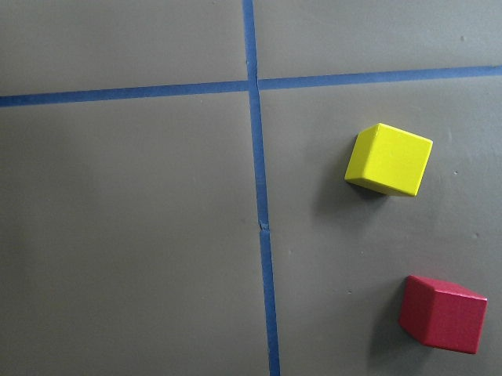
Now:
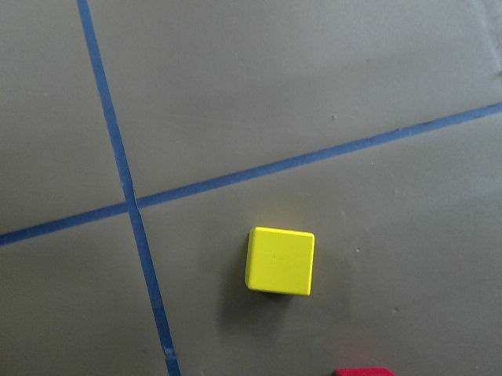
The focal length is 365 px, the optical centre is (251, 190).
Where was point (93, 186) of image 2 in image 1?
[220, 58]
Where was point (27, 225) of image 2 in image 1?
[153, 84]
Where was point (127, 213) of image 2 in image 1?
[247, 91]
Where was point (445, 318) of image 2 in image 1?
out of view
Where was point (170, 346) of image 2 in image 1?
[266, 222]
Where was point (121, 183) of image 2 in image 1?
[247, 61]
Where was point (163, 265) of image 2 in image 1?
[272, 147]
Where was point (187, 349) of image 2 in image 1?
[280, 227]
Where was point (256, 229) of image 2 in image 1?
[380, 124]
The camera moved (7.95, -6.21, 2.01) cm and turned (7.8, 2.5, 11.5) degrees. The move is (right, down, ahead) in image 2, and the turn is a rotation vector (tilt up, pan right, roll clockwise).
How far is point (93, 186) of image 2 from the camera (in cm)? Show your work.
In image 1: (220, 58)
Lens distortion: small
With the camera's turn undone = (220, 58) rotated by (-7.8, -2.5, -11.5) degrees = (185, 121)
Shift in x = 185 - 93 = 92 px
Pixels from centre = 185 - 251 = -66 px
Depth = (focal length × move right - pixels from centre × move ahead) / shift = (365 × 7.95 - (-66) × 2.01) / 92 = (2901.75 - (-132.66)) / 92 = 3034.41 / 92 = 33.0 cm
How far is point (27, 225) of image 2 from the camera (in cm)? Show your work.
In image 1: (153, 84)
Lens distortion: small
With the camera's turn undone = (153, 84) rotated by (-7.8, -2.5, -11.5) degrees = (124, 157)
Shift in x = 124 - 27 = 97 px
Pixels from centre = 124 - 251 = -127 px
Depth = (focal length × move right - pixels from centre × move ahead) / shift = (365 × 7.95 - (-127) × 2.01) / 97 = (2901.75 - (-255.27)) / 97 = 3157.02 / 97 = 32.5 cm
